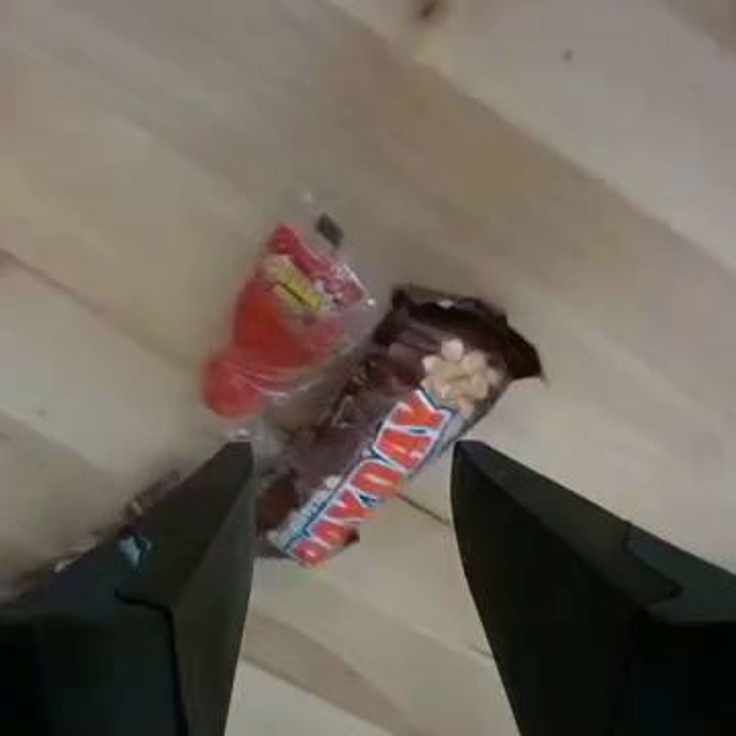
how much do we shift the wrist sideways to center the fingers on the brown bar at (x=377, y=454)
[cm]
Right: 0.5 centimeters

How much further along its pointing direction must the tool tip go to reach the level of the brown bar at (x=377, y=454) in cm?
3.9 centimeters

